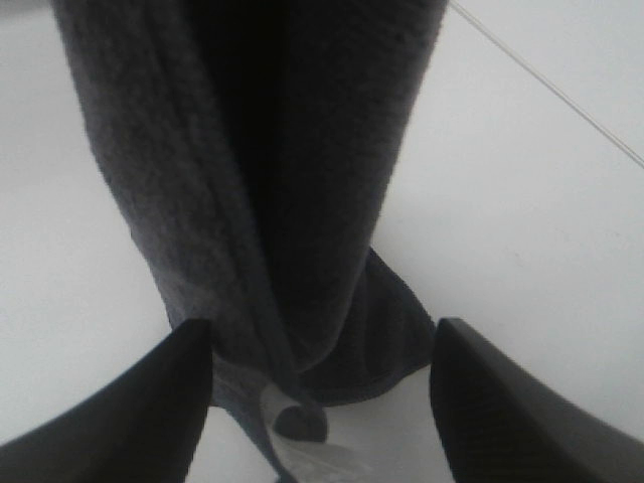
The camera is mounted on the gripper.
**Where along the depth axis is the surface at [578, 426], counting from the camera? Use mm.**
75 millimetres.

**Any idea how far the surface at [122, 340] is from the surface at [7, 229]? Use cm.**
Just about 6.4 centimetres.

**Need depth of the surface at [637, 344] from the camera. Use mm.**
About 224 millimetres.

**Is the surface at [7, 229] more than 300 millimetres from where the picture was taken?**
No.

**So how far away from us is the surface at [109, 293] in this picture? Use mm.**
192 millimetres.

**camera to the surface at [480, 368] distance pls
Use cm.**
The surface at [480, 368] sits about 9.3 centimetres away.

